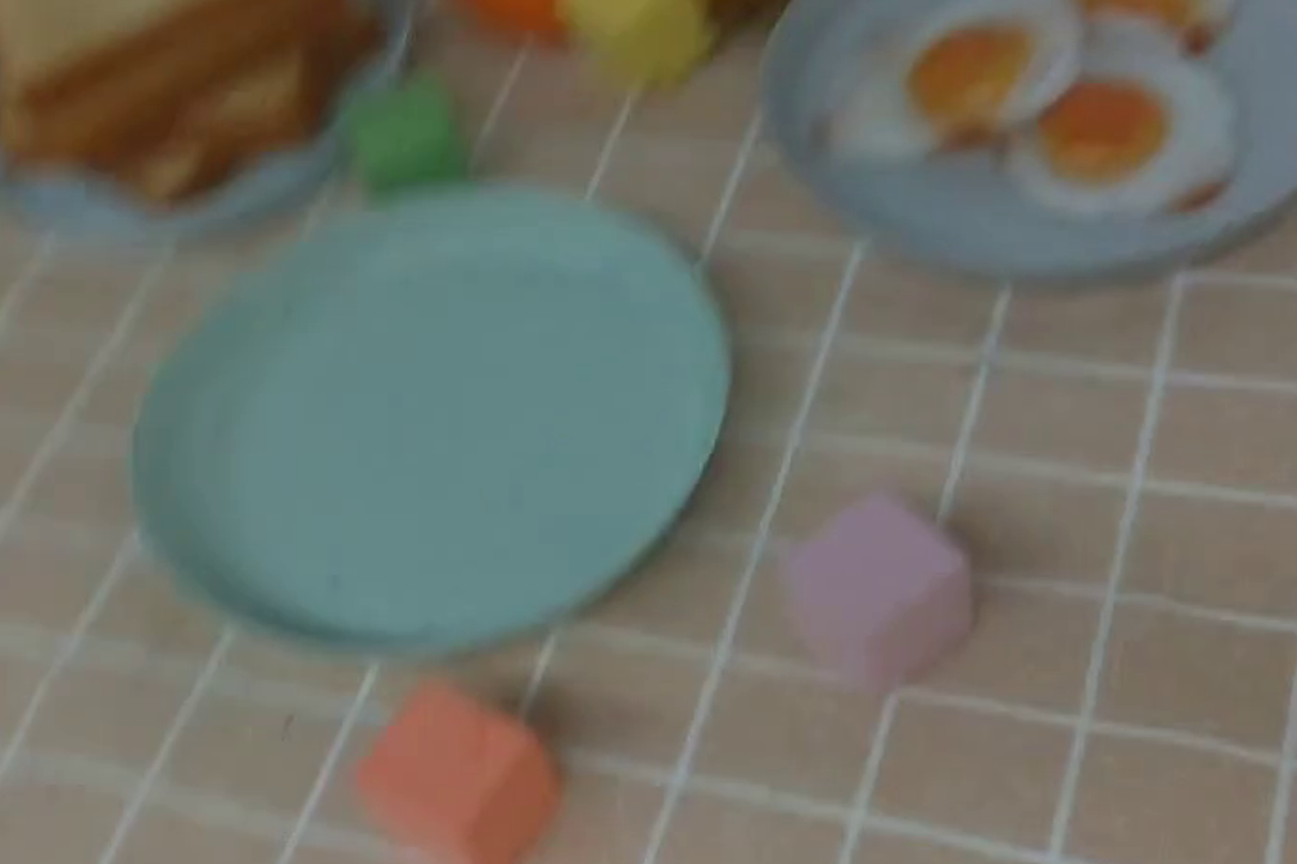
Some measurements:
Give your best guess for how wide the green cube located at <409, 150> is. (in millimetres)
37 mm
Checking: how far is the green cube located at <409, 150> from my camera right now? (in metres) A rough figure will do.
0.57 m
